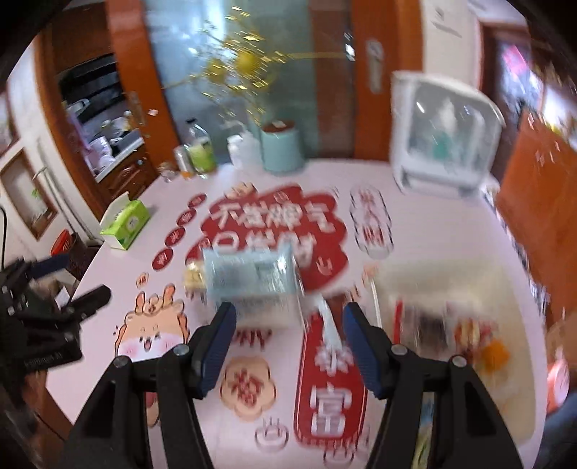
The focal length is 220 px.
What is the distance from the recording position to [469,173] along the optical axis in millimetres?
365

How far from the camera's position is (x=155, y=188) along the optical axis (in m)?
0.667

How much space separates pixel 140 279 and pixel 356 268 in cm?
44.0

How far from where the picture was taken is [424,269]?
264mm

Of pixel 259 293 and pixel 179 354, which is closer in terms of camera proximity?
pixel 179 354

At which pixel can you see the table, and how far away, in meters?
(433, 230), 0.400 meters

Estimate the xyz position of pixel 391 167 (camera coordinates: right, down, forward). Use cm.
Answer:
(28.6, -22.6, 54.0)

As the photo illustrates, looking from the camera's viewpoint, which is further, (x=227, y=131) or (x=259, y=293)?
(x=227, y=131)

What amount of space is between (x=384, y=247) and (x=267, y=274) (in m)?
0.230

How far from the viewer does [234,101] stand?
0.548m

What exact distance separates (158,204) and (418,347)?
28.80 inches

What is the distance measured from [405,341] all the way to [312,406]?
0.498 feet

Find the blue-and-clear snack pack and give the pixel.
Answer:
(252, 278)

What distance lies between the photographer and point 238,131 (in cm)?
61.6

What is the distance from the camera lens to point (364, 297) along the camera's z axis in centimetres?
32.8

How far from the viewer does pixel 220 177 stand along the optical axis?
63.0 centimetres

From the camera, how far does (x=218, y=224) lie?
0.481 meters

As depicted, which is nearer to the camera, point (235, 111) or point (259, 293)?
point (259, 293)

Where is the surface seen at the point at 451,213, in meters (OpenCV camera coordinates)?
(0.396, -0.085, 0.427)
